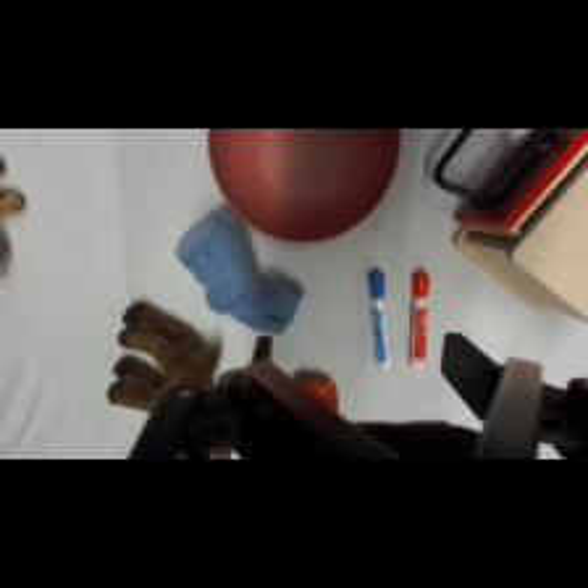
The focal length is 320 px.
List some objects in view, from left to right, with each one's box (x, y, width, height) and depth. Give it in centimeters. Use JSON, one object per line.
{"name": "brown stuffed toy", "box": [108, 304, 110, 108], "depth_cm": 36.0}
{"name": "blue cloth", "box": [176, 207, 128, 129], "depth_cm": 30.7}
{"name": "red bowl", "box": [210, 129, 192, 113], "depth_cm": 34.9}
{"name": "orange patterned object", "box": [297, 375, 42, 37], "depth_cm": 38.7}
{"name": "blue marker", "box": [370, 270, 21, 100], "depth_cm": 36.7}
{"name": "red marker", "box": [410, 270, 20, 100], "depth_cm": 37.4}
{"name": "black metal handle", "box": [433, 129, 129, 81], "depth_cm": 30.8}

